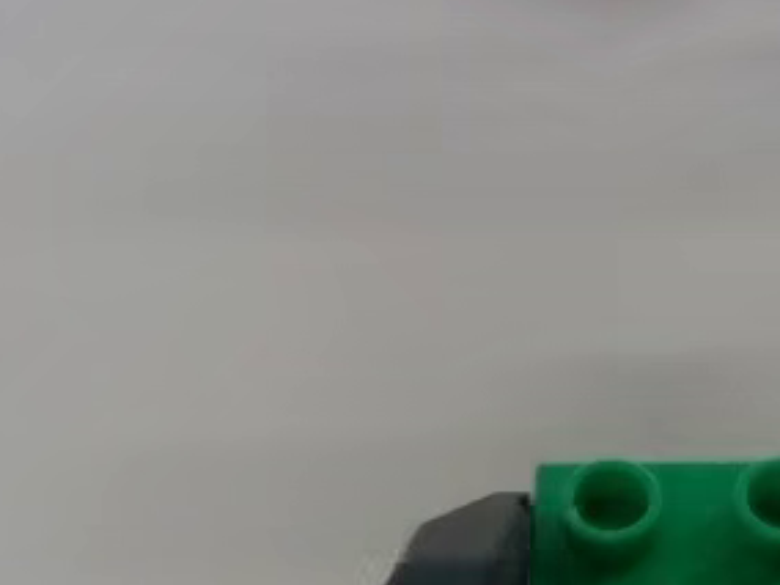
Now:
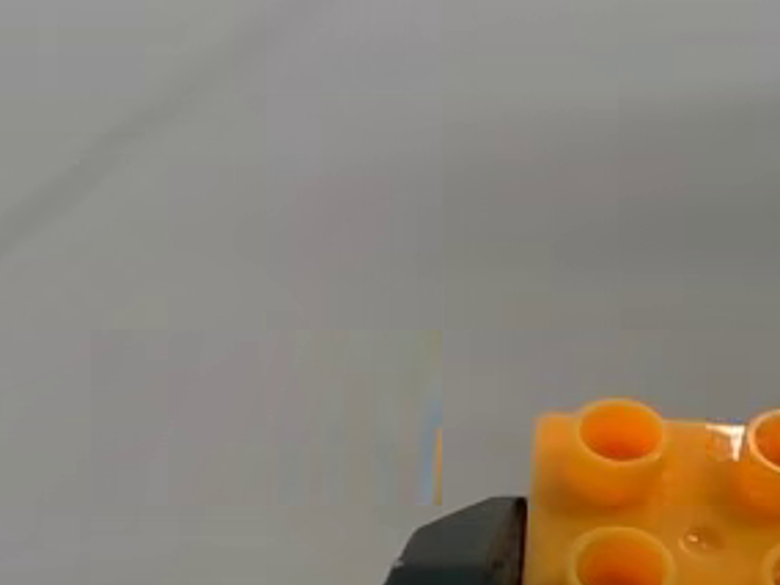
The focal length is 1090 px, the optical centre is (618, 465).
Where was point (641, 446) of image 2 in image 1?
moved
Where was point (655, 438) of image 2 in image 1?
moved
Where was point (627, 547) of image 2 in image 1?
moved
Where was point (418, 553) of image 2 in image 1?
on the gripper
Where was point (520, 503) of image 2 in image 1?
on the gripper
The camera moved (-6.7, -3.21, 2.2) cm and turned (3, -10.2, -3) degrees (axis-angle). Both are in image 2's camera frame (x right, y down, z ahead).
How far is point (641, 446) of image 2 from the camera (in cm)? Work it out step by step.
In image 1: it moved, so can't triangulate
Depth ≈ 9.9 cm
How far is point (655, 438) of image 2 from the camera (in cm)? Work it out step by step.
In image 1: it moved, so can't triangulate
Depth ≈ 9.7 cm
